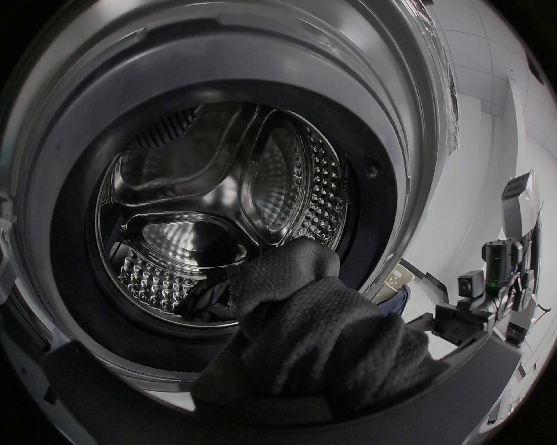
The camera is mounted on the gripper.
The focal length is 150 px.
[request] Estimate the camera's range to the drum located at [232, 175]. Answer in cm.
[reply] 30.7
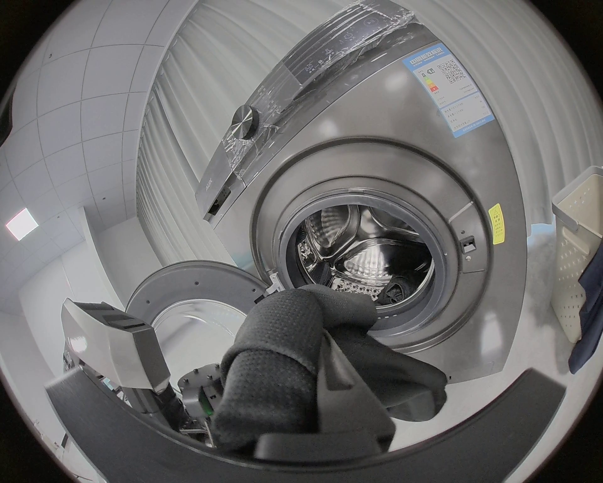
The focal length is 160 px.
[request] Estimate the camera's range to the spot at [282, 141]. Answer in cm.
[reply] 22.0
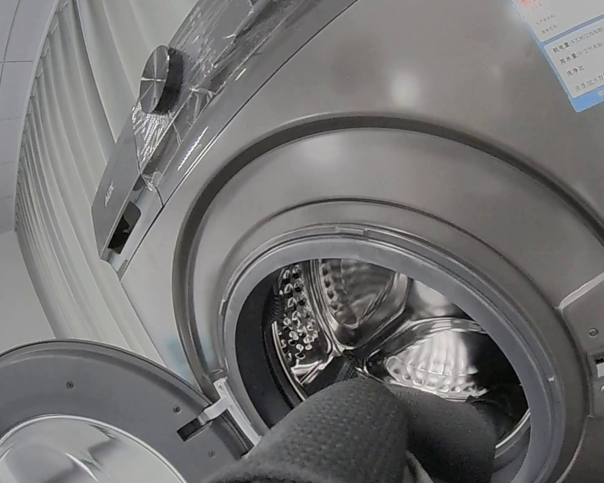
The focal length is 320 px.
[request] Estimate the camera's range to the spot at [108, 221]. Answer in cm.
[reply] 38.1
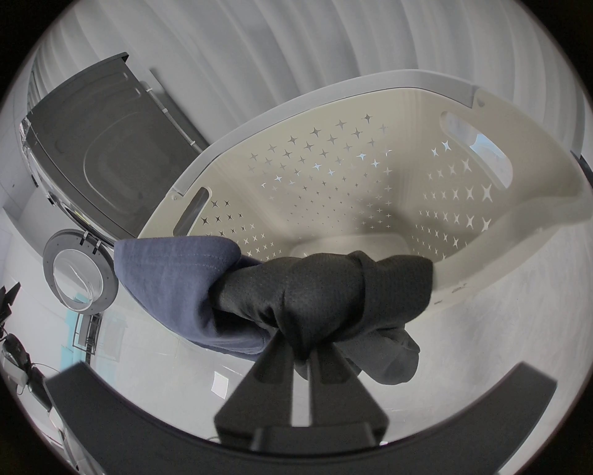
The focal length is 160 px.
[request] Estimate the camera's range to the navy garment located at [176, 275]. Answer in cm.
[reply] 7.8
